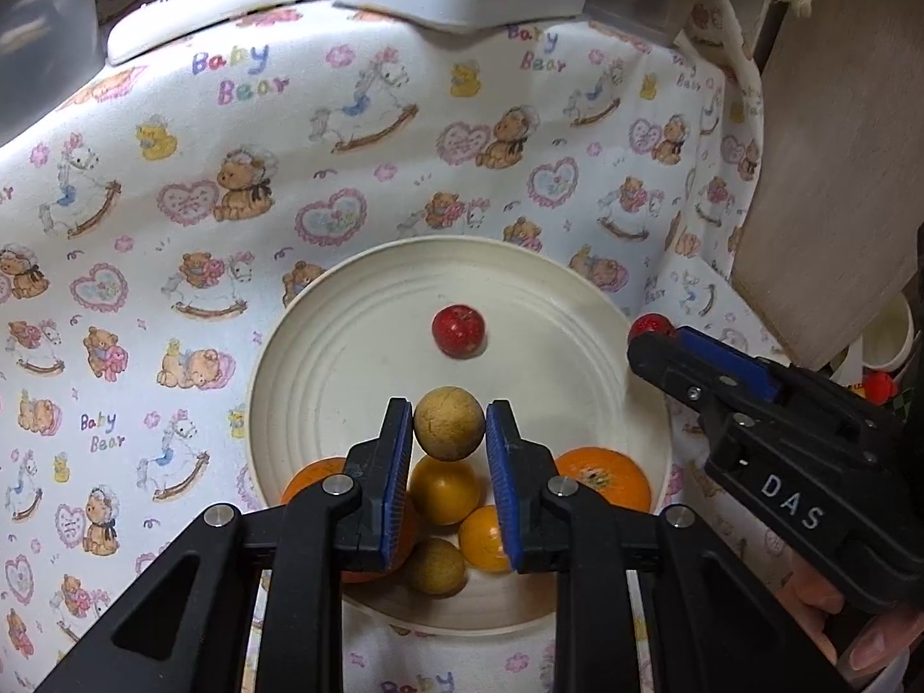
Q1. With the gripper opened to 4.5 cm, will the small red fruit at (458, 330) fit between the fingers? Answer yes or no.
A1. Yes.

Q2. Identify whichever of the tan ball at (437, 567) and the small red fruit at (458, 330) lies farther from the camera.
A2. The small red fruit.

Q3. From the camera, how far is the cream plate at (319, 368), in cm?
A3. 18.2 cm.

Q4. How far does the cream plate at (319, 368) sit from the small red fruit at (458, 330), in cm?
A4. 7.0 cm.

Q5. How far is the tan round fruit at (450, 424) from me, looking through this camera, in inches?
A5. 4.5 in.

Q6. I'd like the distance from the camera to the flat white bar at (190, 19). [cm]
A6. 11.1 cm.

